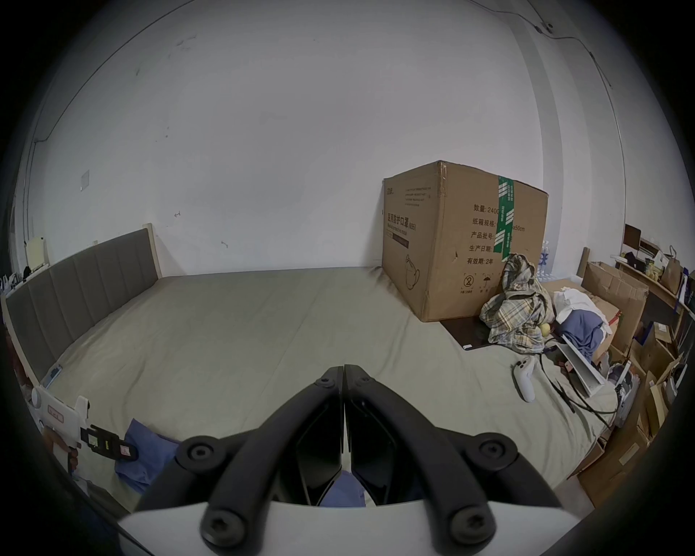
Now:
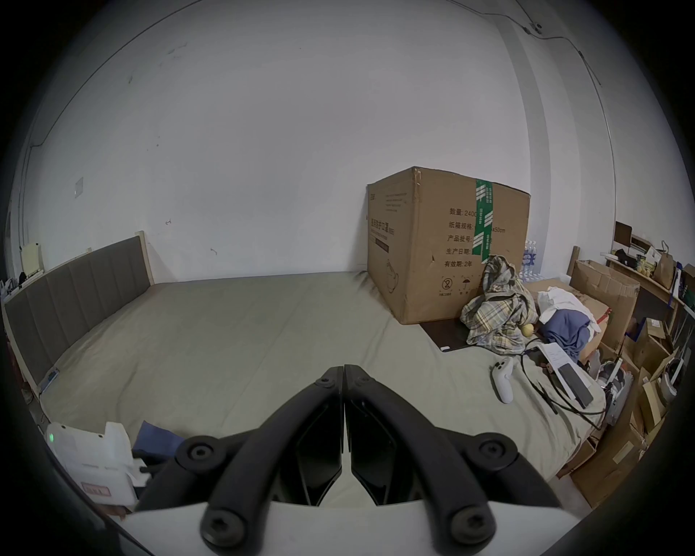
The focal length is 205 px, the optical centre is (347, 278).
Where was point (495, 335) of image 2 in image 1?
[515, 334]
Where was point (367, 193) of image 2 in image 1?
[384, 187]
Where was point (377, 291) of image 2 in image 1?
[394, 287]
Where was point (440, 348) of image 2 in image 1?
[462, 346]
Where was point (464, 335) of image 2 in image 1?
[484, 333]
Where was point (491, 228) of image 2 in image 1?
[512, 226]
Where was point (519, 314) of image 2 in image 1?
[538, 313]
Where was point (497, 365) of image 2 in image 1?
[519, 364]
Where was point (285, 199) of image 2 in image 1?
[299, 192]
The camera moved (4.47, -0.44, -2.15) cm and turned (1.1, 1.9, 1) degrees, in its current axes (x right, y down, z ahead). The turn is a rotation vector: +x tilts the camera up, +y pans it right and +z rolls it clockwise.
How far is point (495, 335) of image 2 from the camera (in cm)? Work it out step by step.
Match in image 1: (515, 334)
Lens distortion: too large to triangulate
Depth ≈ 48.5 cm
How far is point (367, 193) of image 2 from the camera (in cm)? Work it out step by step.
Match in image 1: (384, 187)
Lens distortion: small
With the camera's turn undone = (384, 187) rotated by (-1.1, -1.9, -1) degrees = (375, 192)
Disparity in x = 375 − 367 = 8 px, too small to triangulate
Depth ≈ 109.0 cm
